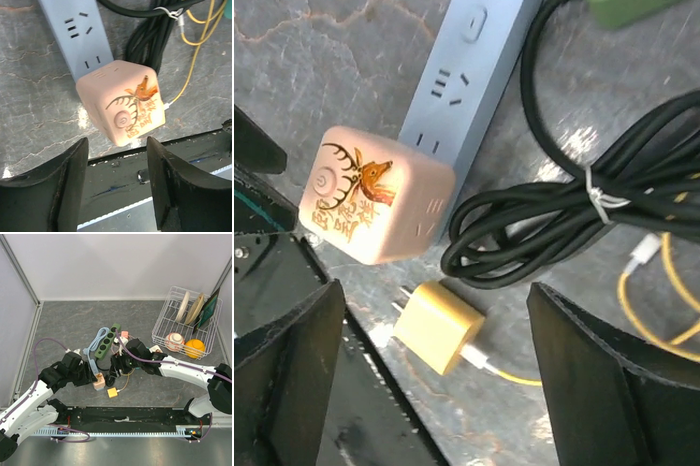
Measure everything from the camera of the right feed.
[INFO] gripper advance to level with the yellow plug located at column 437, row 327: 0.04 m
